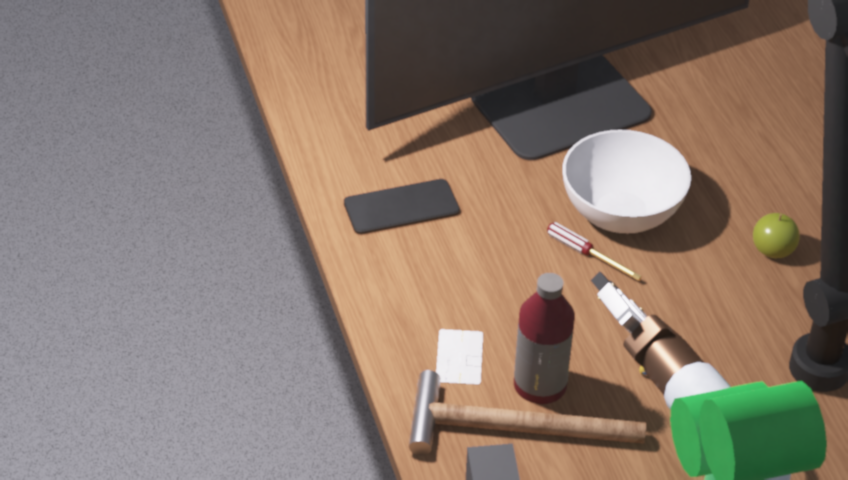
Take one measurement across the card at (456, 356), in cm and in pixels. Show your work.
True size ≈ 5.2 cm
Edges: (438, 355), (480, 358)
Apparent size = √((480 - 438)² + (358 - 355)²) = 42 px
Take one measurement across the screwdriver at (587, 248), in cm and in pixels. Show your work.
True size ≈ 14.5 cm
Edges: (548, 226), (640, 279)
Apparent size = √((640 - 548)² + (279 - 226)²) = 106 px
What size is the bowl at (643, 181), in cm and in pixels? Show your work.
True size ≈ 16.5 cm
Edges: (564, 181), (689, 181)
Apparent size = 689 - 564 = 125 px
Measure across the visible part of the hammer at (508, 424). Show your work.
True size ≈ 24.9 cm
Edges: (414, 411), (623, 441)
Apparent size = √((623 - 414)² + (441 - 411)²) = 211 px
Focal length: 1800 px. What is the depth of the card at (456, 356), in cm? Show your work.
Distance from the camera = focal length · true size / apparent size = 1800 · 5.2 / 42 = 222.9 cm
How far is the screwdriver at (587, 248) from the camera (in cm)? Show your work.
Distance from the camera = focal length · true size / apparent size = 1800 · 14.5 / 106 = 246.2 cm
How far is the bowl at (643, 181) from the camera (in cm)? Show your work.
Distance from the camera = focal length · true size / apparent size = 1800 · 16.5 / 125 = 237.6 cm
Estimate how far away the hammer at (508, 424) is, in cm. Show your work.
Distance from the camera = focal length · true size / apparent size = 1800 · 24.9 / 211 = 212.4 cm
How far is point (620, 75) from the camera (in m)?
2.595
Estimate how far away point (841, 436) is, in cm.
213.8
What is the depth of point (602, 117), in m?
2.528
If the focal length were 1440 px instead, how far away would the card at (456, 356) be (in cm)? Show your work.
Distance from the camera = focal length · true size / apparent size = 1440 · 5.2 / 42 = 178.3 cm
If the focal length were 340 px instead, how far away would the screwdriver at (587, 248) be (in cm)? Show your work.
Distance from the camera = focal length · true size / apparent size = 340 · 14.5 / 106 = 46.5 cm
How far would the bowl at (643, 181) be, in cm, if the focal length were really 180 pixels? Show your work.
Distance from the camera = focal length · true size / apparent size = 180 · 16.5 / 125 = 23.8 cm
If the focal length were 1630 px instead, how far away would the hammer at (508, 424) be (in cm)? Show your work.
Distance from the camera = focal length · true size / apparent size = 1630 · 24.9 / 211 = 192.4 cm
